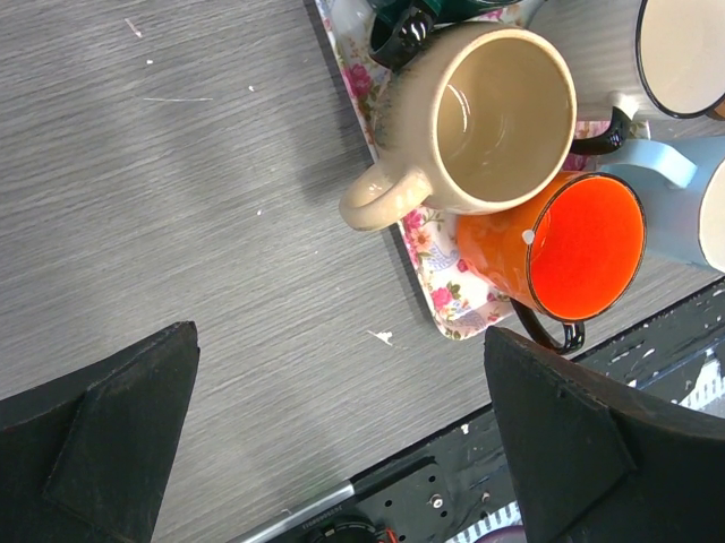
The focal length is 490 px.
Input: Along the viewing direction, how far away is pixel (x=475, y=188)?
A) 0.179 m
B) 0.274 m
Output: B) 0.274 m
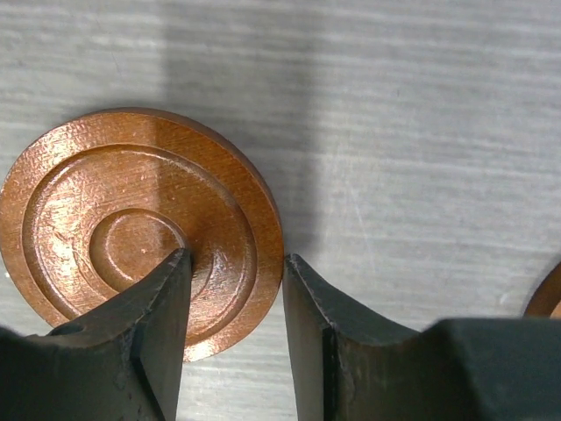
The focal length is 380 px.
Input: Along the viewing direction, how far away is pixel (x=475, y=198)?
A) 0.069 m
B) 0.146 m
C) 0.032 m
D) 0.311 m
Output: B) 0.146 m
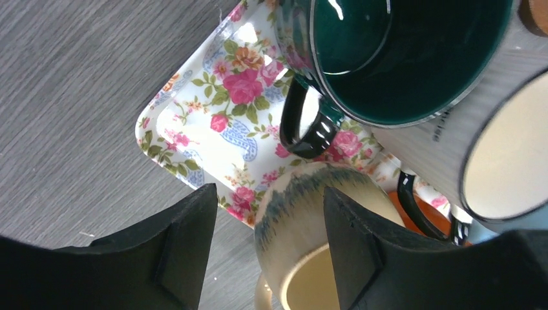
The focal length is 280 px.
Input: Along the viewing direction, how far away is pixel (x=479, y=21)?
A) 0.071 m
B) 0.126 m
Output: B) 0.126 m
